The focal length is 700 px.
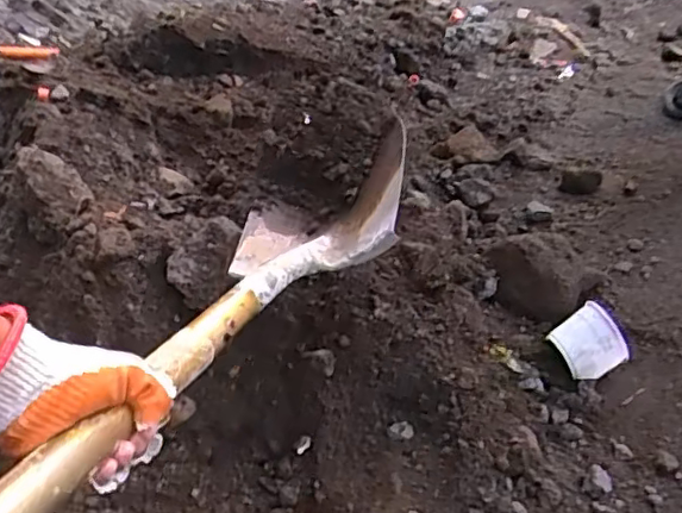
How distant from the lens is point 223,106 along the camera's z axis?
1.258 meters

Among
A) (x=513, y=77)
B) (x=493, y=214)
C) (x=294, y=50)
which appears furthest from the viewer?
(x=513, y=77)

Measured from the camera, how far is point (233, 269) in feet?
2.752

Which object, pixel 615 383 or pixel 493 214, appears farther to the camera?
pixel 493 214

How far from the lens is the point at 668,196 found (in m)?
1.226

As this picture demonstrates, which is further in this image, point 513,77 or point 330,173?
point 513,77

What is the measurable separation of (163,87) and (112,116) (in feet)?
0.593

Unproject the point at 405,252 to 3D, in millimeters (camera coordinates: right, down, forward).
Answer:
(93, -5, 1009)

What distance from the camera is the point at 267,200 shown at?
92.0 centimetres

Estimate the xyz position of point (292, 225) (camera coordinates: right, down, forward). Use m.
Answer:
(-0.062, -0.039, 0.880)

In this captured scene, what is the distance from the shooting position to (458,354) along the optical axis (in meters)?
0.938

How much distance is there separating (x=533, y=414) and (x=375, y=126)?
0.438 m

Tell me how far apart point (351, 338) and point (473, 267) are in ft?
0.809

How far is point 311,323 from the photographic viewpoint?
93.3cm

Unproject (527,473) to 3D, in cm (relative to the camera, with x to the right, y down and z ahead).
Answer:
(23.4, 27.1, 87.4)

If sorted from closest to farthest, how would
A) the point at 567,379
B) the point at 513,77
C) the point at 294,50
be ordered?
the point at 567,379 → the point at 294,50 → the point at 513,77

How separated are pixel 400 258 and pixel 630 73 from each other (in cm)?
88.0

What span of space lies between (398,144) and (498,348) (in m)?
0.335

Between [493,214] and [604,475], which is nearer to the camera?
[604,475]

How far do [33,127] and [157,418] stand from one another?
0.732 meters

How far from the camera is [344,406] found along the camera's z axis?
3.047 feet

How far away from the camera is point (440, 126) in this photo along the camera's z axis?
1462 millimetres

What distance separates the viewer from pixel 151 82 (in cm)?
126.5
